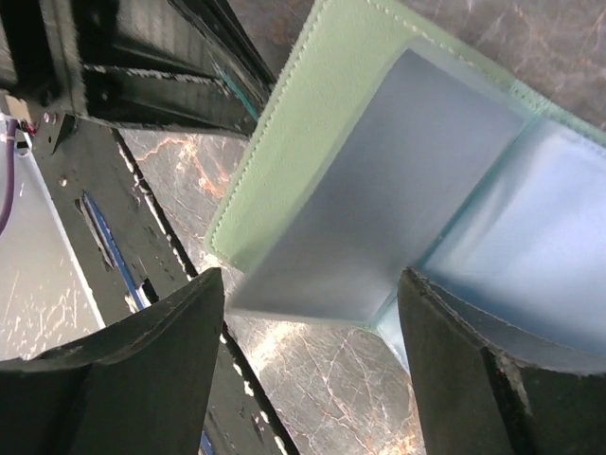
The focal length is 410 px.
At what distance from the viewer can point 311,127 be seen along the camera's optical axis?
0.388 ft

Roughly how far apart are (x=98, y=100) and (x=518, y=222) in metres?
0.154

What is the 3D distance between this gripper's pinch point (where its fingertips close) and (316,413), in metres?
0.084

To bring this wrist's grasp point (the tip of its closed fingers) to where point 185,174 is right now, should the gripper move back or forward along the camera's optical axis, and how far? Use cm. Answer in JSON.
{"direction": "forward", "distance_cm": 9.9}

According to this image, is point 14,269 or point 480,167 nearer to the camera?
point 480,167

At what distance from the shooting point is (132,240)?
29.4cm

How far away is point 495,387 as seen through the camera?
68mm

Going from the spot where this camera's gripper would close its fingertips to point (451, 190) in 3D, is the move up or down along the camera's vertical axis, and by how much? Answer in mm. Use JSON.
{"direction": "up", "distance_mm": 29}

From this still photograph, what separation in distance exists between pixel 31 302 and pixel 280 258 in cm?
41.7

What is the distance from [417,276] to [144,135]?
21.8 cm

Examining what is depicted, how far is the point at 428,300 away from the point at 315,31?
3.17 inches

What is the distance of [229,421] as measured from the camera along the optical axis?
0.237 m

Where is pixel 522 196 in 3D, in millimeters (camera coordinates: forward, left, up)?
(124, -68, 10)

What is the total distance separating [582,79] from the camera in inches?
4.65

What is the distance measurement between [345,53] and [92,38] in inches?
3.55

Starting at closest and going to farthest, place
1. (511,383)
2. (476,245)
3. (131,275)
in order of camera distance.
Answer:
(511,383)
(476,245)
(131,275)

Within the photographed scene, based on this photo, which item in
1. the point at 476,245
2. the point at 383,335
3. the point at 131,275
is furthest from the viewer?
the point at 131,275

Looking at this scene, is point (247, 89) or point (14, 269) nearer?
point (247, 89)

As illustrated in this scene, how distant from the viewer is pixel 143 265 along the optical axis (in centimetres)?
28.7

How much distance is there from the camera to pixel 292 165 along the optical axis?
0.120 meters

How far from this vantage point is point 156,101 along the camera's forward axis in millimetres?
162

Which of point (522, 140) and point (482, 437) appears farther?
point (522, 140)

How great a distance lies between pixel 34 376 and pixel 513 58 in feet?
0.484

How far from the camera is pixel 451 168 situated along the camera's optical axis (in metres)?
0.127

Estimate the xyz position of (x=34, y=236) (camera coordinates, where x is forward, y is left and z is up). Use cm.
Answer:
(41.4, 26.8, -0.9)

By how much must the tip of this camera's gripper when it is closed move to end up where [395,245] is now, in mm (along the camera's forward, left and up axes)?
(-8, -29, 11)

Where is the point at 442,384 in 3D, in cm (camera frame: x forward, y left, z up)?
(9.6, -3.3, -3.7)
